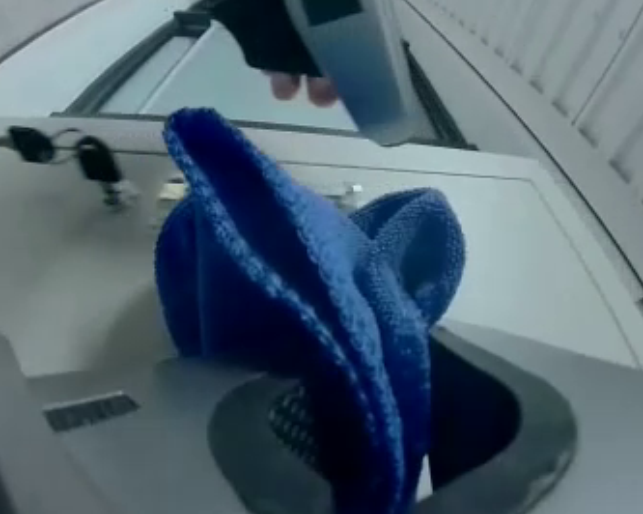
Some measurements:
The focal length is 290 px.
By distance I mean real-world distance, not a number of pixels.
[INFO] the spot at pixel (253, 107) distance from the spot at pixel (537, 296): 1.729 m
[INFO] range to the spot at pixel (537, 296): 0.134 m
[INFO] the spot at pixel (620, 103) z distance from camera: 0.676 m
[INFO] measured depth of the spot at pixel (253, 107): 1.544 m
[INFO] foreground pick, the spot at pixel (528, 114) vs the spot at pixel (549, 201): the spot at pixel (549, 201)
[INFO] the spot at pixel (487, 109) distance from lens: 1.242 m
